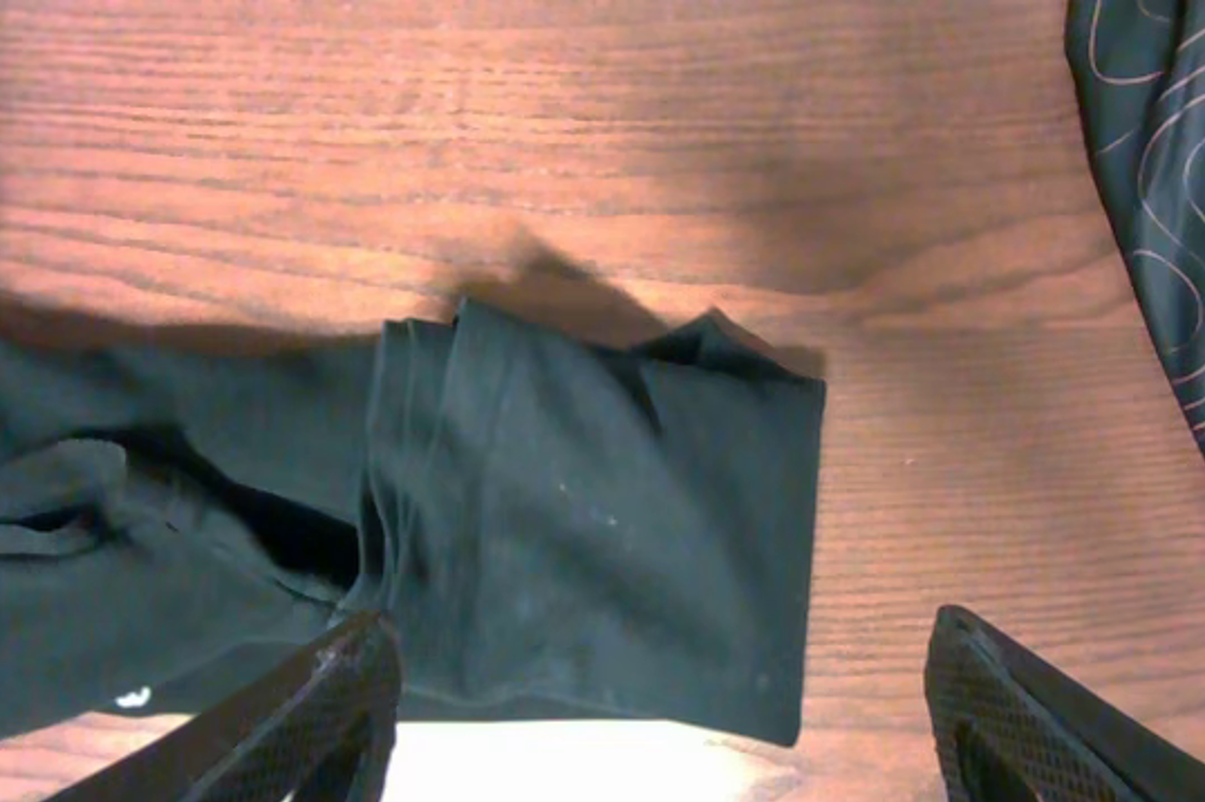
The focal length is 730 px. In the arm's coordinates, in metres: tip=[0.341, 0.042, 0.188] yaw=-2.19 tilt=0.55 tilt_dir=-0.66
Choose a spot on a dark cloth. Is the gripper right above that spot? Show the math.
Dark cloth: at (529, 489)
Where the gripper would land: (649, 548)
Error right in the picture ~ -0.045 m
Error up in the picture ~ 0.022 m
Picture right, in the arm's axes = (cos(yaw), sin(yaw)) = (cos(-2.19), sin(-2.19)) = (-0.580, -0.814)
Picture up, in the arm's axes = (-sin(yaw), cos(yaw)) = (0.814, -0.580)
Move = error right * picture right + error up * picture up = -0.045 * (-0.580, -0.814) + 0.022 * (0.814, -0.580) = (0.044, 0.024) m
Goal = tip + move = (0.341, 0.042) + (0.044, 0.024) = (0.385, 0.066) m
Length of the move = sqrt(0.044**2 + 0.024**2) = 0.050 m
Lined up (within 0.02 m)? 0.050 >= 0.02, so no
